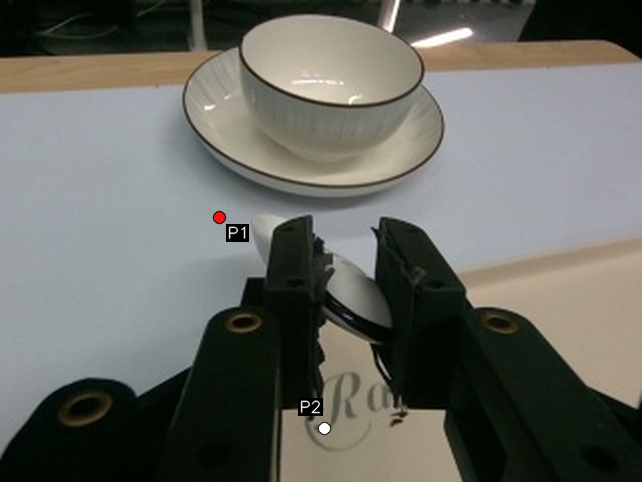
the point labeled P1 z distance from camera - 26cm
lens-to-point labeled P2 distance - 19cm
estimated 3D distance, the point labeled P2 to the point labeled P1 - 14cm
